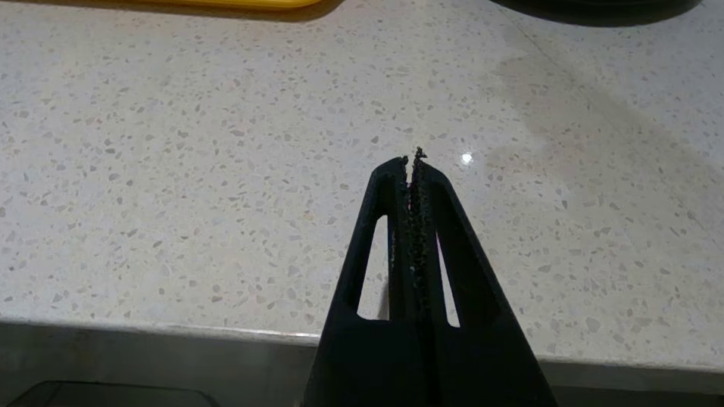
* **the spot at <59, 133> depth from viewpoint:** 21.9 cm
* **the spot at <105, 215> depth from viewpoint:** 19.8 cm
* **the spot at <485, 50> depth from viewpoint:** 26.6 cm
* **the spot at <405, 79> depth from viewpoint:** 25.0 cm
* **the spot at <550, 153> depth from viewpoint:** 22.9 cm
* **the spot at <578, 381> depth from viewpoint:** 18.6 cm
